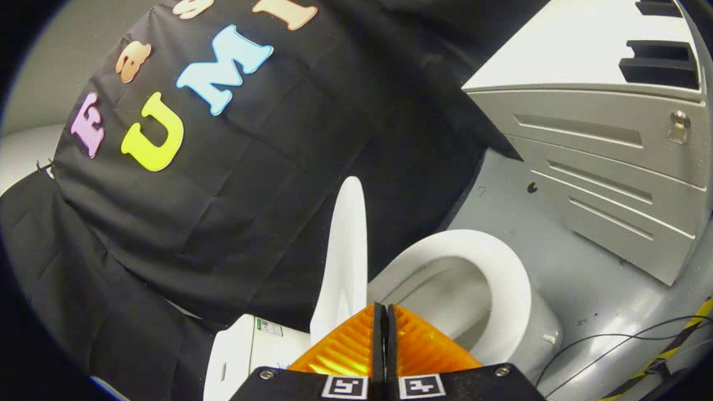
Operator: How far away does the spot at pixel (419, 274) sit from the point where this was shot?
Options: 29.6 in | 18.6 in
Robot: 18.6 in
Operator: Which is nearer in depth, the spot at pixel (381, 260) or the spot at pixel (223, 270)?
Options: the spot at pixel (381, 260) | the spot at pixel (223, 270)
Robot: the spot at pixel (223, 270)
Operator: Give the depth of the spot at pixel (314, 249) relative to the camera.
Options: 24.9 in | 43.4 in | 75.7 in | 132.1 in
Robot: 43.4 in
